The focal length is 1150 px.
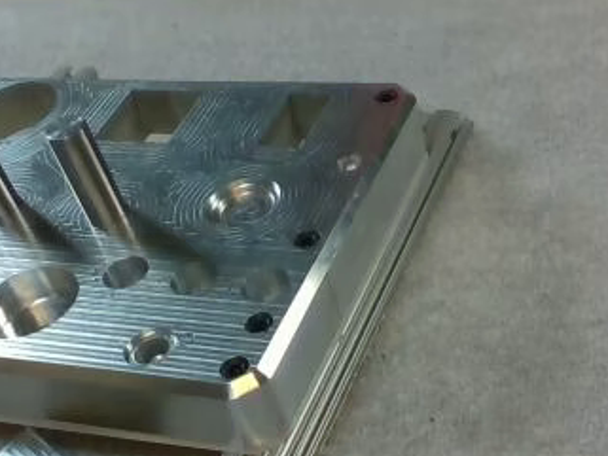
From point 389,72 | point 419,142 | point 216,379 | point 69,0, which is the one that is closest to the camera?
point 216,379

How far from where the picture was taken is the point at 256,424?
0.401 m

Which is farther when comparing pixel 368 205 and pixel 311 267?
pixel 368 205

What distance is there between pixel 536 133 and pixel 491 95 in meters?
0.044

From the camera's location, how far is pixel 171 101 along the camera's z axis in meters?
0.556

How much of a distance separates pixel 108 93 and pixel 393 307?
18.1 cm

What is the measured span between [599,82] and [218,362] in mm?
275

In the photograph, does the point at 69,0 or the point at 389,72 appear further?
the point at 69,0

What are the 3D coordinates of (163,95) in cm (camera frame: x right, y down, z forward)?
(-6.6, -6.2, 55.7)

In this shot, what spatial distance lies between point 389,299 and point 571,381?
9.1cm

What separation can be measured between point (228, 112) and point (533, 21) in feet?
0.655

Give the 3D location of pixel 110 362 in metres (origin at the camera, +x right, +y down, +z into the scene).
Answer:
(-0.069, 0.048, 0.415)

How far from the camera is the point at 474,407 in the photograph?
1.411 feet

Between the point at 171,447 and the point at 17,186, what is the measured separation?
0.145m

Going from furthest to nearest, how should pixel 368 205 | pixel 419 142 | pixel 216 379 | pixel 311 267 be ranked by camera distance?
pixel 419 142
pixel 368 205
pixel 311 267
pixel 216 379

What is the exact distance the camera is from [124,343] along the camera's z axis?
42.1 cm

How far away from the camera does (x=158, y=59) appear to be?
27.80 inches

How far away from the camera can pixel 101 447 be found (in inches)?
18.14

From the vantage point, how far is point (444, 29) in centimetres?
65.2

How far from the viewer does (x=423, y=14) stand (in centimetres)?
67.1

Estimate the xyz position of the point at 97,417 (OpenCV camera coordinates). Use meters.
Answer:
(-0.077, 0.071, 0.432)

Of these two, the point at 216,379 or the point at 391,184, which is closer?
the point at 216,379

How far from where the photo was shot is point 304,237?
44.5cm
